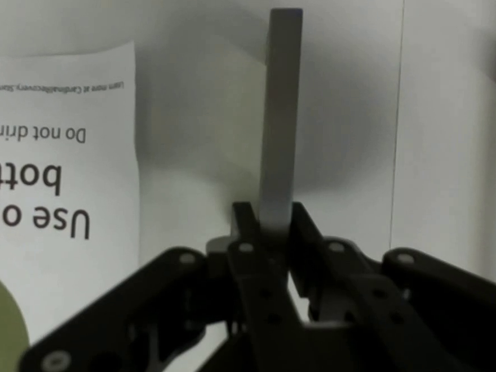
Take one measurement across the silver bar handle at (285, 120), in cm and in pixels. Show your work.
Physical size ≈ 1.2 cm
Edge pixels: (264, 119), (297, 121)
Size in the image = √((297 − 264)² + (121 − 119)²) = 33 px
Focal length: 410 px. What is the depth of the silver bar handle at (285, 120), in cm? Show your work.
Distance from the camera = focal length × physical size ÷ size in the image = 410 × 1.2 ÷ 33 = 14.9 cm
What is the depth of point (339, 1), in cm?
20.0
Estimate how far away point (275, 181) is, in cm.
15.0
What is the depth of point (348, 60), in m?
0.199
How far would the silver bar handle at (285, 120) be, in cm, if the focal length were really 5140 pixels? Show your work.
Distance from the camera = focal length × physical size ÷ size in the image = 5140 × 1.2 ÷ 33 = 186.9 cm
